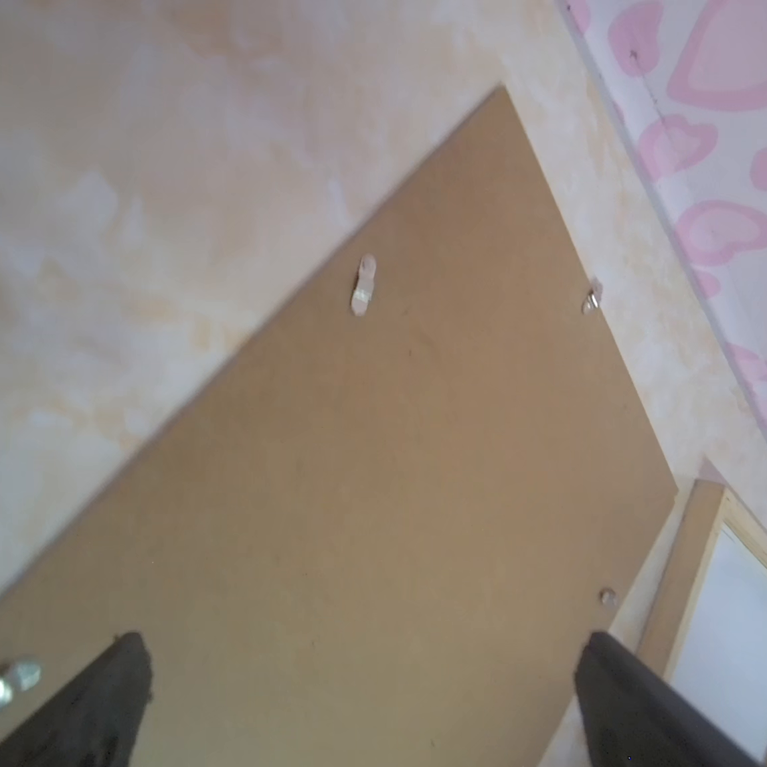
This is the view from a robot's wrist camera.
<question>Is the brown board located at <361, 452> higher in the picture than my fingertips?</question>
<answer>Yes.</answer>
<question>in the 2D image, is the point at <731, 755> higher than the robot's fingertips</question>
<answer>No.</answer>
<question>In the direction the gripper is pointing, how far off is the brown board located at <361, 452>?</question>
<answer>105 millimetres from the fingertips.</answer>
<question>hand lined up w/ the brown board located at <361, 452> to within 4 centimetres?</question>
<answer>Yes.</answer>
